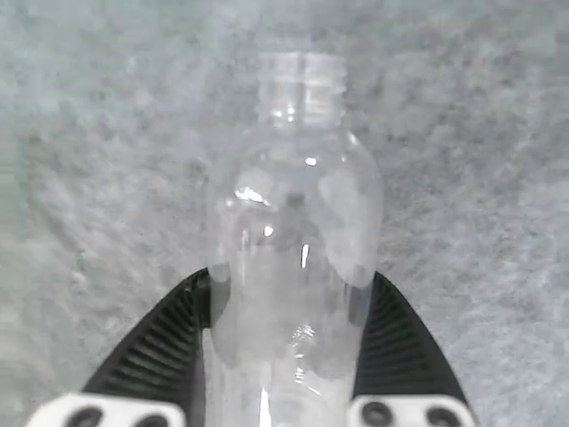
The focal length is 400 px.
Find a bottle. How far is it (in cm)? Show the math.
Location: (295, 204)
Edges: (209, 239), (378, 239)
Size in the image = 378 - 209 = 169 px
True size: about 5.6 cm
Distance = focal length * true size / size in the image = 400 * 5.6 / 169 = 13.3 cm
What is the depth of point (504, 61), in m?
0.114
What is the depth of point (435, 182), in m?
0.130
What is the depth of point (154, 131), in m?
0.124
